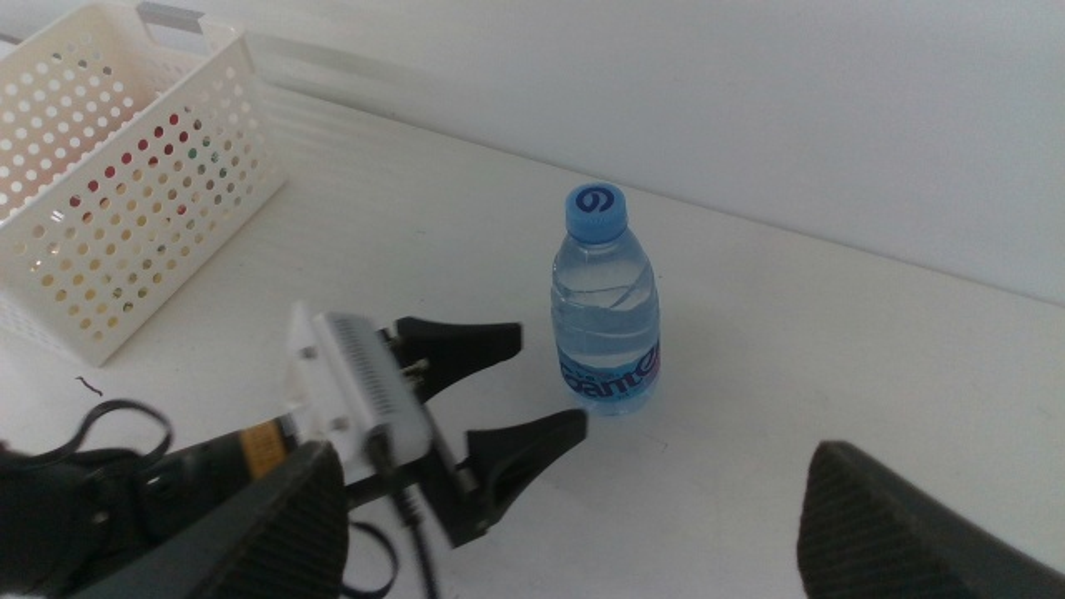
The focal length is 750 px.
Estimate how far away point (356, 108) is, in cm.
74.4
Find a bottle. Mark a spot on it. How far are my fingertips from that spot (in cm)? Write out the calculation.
Where the fingertips would meet: pixel (568, 506), depth ≈ 11.9 cm
Bottle: pixel (608, 316), depth ≈ 40.5 cm
Forward = object depth − fingertip depth = 40.5 − 11.9 = 28.6 cm
Right of the fingertips ≈ 3.9 cm
Down from the fingertips ≈ -2.5 cm
Straight-line distance = √(forward² + right² + down²) = √(28.6² + 3.9² + (-2.5)²) = 29.0 cm
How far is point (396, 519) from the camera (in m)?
0.453
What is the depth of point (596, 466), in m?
0.462
